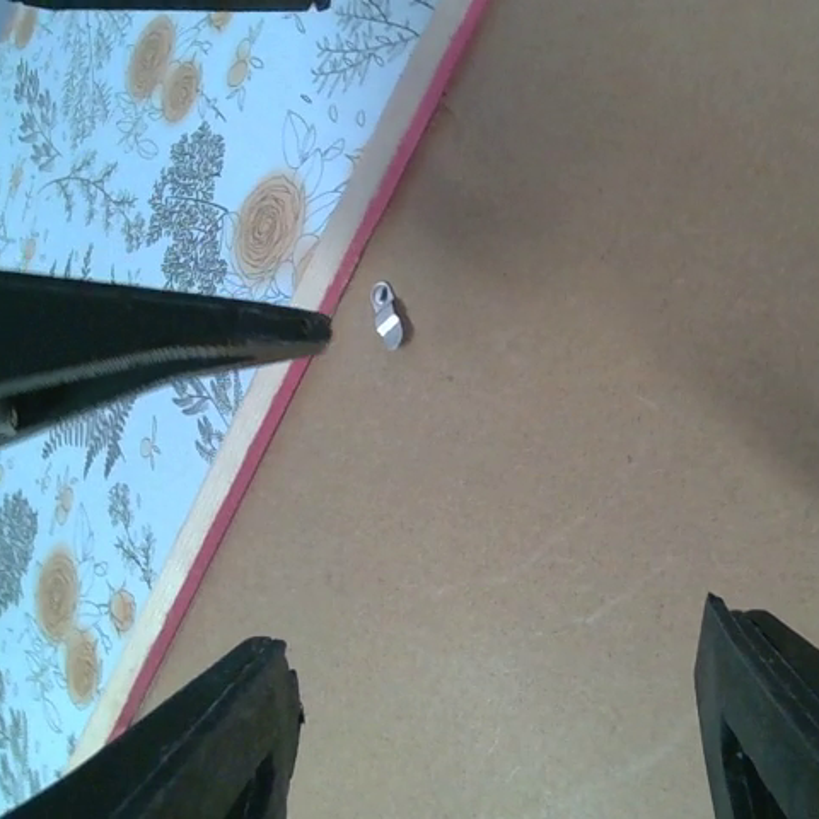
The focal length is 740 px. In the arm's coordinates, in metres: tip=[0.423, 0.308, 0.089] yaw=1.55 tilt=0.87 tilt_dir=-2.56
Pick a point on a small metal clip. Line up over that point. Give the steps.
Small metal clip: at (383, 294)
Spot straight below the gripper: (675, 646)
Offset right in the picture: about -0.078 m
Offset up in the picture: about 0.092 m
Picture right, in the arm's axes = (cos(yaw), sin(yaw)) = (cos(1.55), sin(1.55)) = (0.021, 1.000)
Picture up, in the arm's axes = (-sin(yaw), cos(yaw)) = (-1.000, 0.021)
Move = offset right * picture right + offset up * picture up = -0.078 * (0.021, 1.000) + 0.092 * (-1.000, 0.021) = (-0.094, -0.076) m
Target = tip + move = (0.423, 0.308) + (-0.094, -0.076) = (0.329, 0.232) m
Distance to move = sqrt((-0.094)^2 + (-0.076)^2) = 0.121 m
Lined up before moving (within 0.02 m)? 0.121 >= 0.02, so no
